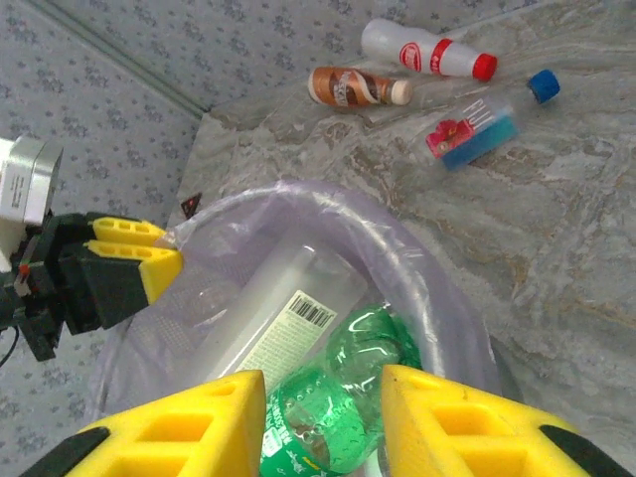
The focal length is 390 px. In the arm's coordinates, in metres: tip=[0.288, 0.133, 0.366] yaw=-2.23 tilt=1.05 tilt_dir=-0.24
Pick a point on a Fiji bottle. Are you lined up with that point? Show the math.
Fiji bottle: at (478, 130)
Where the gripper would land if lowered straight down: (549, 419)
Offset right in the picture ≈ 0.013 m (as if seen from straight overhead; perspective puts the point's pixel left of the landing spot)
Offset up in the picture ≈ 0.287 m
Picture right, in the arm's axes = (cos(yaw), sin(yaw)) = (cos(-2.23), sin(-2.23)) = (-0.612, -0.790)
Picture up, in the arm's axes = (-sin(yaw), cos(yaw)) = (0.790, -0.612)
Move = offset right · picture right + offset up · picture up = 0.013 · (-0.612, -0.790) + 0.287 · (0.790, -0.612) = (0.219, -0.186) m
New position = tip + move = (0.288, 0.133) + (0.219, -0.186) = (0.507, -0.053) m
Distance to move = √(0.219² + (-0.186)²) = 0.287 m
Lined up (within 0.02 m)? 0.287 ≥ 0.02, so no
